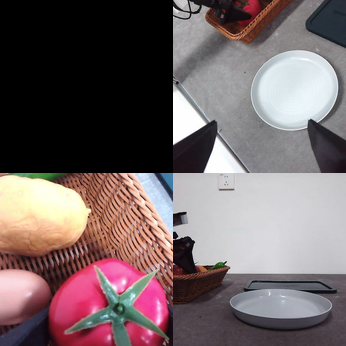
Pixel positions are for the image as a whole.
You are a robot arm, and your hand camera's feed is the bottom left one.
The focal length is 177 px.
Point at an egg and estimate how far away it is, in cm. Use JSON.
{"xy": [8, 296], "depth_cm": 13.4}
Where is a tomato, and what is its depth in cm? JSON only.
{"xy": [110, 314], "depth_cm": 10.1}
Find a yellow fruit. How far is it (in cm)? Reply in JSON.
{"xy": [28, 214], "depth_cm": 13.3}
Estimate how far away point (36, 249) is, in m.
0.148
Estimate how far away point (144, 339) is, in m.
0.101
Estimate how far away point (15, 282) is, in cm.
13.5
